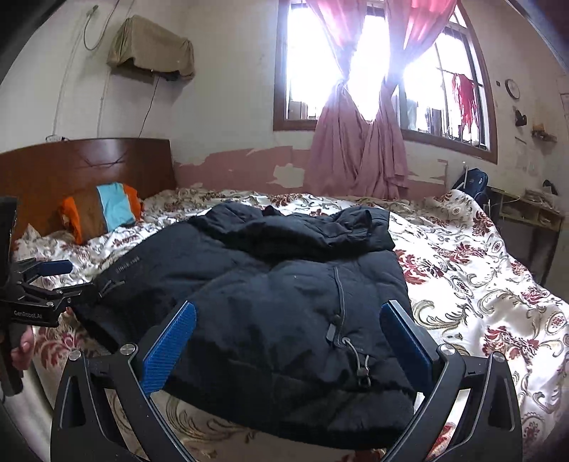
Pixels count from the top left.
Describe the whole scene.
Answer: A dark garment with a zipper is spread out on a bed covered with a white sheet that has a red floral pattern. Behind the bed is a bright window with pink curtains, and a small table stands by the wall on the right. Black gripper fingers with blue pads reach in from the bottom of the view, and part of another device is visible at the left edge.
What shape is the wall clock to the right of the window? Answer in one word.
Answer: Round
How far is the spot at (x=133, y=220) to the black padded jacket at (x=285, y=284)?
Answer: roughly 3.6 feet
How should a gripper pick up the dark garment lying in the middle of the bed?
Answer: Pinch a fold of the fabric away from the zipper and lift it slowly so it doesn't drag the sheet along.
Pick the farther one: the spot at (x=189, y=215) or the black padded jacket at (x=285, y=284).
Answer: That would be the spot at (x=189, y=215).
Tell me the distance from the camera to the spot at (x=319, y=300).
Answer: 0.7 feet, roughly.
